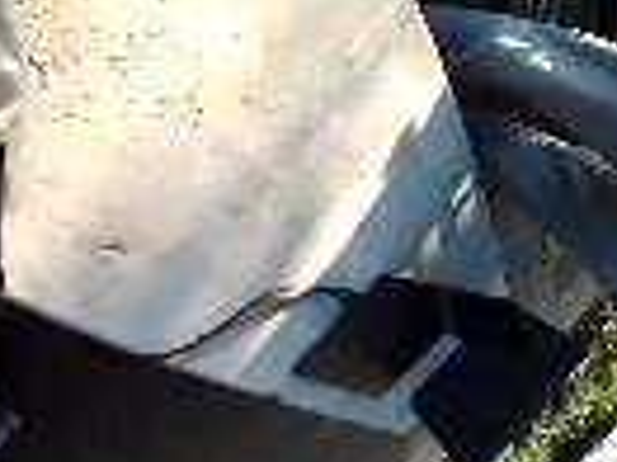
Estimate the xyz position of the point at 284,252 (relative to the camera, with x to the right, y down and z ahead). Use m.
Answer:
(-0.033, 0.029, 0.489)

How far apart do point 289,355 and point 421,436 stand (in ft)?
8.825

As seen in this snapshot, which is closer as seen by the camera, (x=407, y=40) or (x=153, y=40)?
(x=153, y=40)

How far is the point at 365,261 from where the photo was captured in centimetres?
57.5

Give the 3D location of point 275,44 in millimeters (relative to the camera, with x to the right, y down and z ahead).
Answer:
(-38, -198, 362)

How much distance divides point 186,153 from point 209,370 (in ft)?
1.111

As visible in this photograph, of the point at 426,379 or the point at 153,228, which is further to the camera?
the point at 426,379

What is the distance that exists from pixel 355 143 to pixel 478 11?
1.289ft

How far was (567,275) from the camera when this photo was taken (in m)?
2.428

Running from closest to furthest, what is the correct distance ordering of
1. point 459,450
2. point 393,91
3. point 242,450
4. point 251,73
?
point 251,73
point 393,91
point 459,450
point 242,450

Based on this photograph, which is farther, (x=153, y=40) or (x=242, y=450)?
(x=242, y=450)

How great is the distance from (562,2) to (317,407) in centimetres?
107.4

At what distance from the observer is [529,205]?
0.641 meters

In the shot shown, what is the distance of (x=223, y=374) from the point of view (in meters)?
0.548

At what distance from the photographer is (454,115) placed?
0.532 metres

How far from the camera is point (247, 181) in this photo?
418 mm

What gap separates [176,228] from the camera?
0.402 metres

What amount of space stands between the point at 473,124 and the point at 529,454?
4236 millimetres

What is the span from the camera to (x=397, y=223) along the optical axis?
57.5cm

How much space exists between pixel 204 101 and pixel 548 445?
4702 millimetres

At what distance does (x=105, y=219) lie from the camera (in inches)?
14.10

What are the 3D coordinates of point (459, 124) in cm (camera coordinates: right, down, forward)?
(24.0, -18.0, 54.5)

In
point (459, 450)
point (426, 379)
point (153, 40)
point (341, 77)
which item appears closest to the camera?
point (153, 40)
